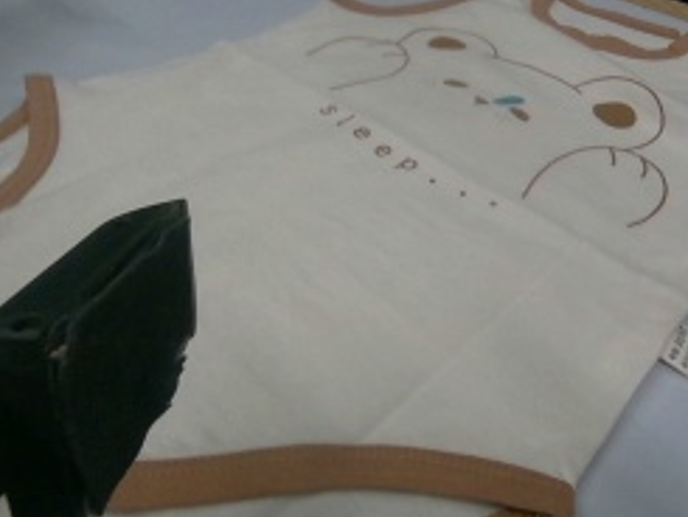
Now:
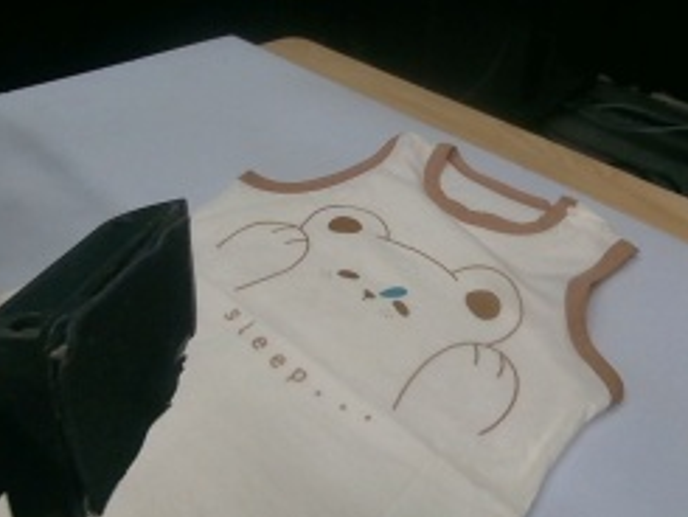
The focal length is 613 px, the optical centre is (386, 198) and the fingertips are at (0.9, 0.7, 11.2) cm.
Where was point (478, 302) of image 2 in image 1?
[609, 112]
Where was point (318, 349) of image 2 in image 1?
[429, 143]
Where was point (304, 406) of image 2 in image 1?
[418, 190]
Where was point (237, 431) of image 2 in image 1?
[342, 207]
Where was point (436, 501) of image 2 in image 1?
[586, 282]
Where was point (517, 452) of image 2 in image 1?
[677, 243]
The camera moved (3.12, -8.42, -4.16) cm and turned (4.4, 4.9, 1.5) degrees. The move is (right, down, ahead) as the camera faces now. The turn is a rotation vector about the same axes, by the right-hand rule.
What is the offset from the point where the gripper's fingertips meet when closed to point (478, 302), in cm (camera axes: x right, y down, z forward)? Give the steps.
In image 1: (609, 112)
Lens distortion: small
Without the rotation = (609, 112) rotated by (-4.4, -4.9, -1.5) degrees = (548, 156)
Disparity in y = 156 − 302 = -146 px
Pixels from centre = 156 − 198 = -42 px
Depth = (focal length × move down − pixels from centre × move ahead) ÷ disparity = (613 × (-8.42) − (-42) × (-4.16)) ÷ (-146) = (-5161.46 − 174.72) ÷ (-146) = -5336.18 ÷ (-146) = 36.5 cm
Right of the camera = (x − centre x) × depth ÷ focal length = (478 − 386) × 36.5 ÷ 613 = 5.5 cm
Down from the camera = (y − centre y) × depth ÷ focal length = (302 − 198) × 36.5 ÷ 613 = 6.2 cm
From the fingertips = (right, down, depth) − fingertips = (5.5, 6.2, 36.5) − (0.9, 0.7, 11.2) = (4.6, 5.5, 25.3) cm
Between the fingers? no
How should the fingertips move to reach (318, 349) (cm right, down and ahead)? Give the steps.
In image 1: (429, 143)
Lens distortion: small
Without the rotation = (429, 143) rotated by (-4.4, -4.9, -1.5) degrees = (376, 190)
Disparity in y = 190 − 349 = -159 px
Pixels from centre = 190 − 198 = -8 px
Depth = (focal length × move down − pixels from centre × move ahead) ÷ disparity = (613 × (-8.42) − (-8) × (-4.16)) ÷ (-159) = (-5161.46 − 33.28) ÷ (-159) = -5194.74 ÷ (-159) = 32.7 cm
Right of the camera = (x − centre x) × depth ÷ focal length = (318 − 386) × 32.7 ÷ 613 = -3.6 cm
Down from the camera = (y − centre y) × depth ÷ focal length = (349 − 198) × 32.7 ÷ 613 = 8.1 cm
From the fingertips = (right, down, depth) − fingertips = (-3.6, 8.1, 32.7) − (0.9, 0.7, 11.2) = (-4.5, 7.4, 21.5) cm
Between the fingers? no
